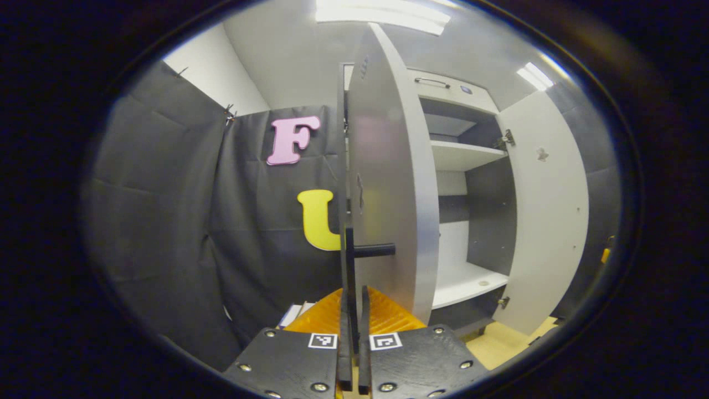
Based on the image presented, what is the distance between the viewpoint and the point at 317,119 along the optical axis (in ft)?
2.80

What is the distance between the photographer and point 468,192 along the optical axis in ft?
2.05

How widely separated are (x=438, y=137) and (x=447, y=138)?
0.05 meters

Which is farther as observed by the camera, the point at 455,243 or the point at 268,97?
the point at 268,97

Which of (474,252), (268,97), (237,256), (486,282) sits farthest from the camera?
(268,97)

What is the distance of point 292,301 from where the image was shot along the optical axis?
73.7cm

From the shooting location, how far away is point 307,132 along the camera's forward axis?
83.8 cm

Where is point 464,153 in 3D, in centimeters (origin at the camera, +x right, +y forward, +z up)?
(30.1, 39.6, 14.8)

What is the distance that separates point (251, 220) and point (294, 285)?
41.3 cm

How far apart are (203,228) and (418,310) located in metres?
1.01

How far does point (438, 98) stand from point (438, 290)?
63.7 cm

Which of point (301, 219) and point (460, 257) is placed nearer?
point (460, 257)

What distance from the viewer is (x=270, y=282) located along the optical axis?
72.5 cm

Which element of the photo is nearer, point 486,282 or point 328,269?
point 486,282

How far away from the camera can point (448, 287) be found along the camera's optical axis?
1.476 feet

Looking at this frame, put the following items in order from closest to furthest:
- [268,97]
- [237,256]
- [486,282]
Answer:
[486,282], [237,256], [268,97]

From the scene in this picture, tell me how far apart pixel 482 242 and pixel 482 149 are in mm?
407

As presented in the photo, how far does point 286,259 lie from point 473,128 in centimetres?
103.1

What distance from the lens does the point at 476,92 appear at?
0.38 metres

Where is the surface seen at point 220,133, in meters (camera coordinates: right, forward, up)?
(-0.815, 0.783, 0.474)

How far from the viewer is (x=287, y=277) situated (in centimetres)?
74.3

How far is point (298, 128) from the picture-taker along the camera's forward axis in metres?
0.86

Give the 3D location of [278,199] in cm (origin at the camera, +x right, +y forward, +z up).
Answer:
(-35.2, 77.8, 1.4)
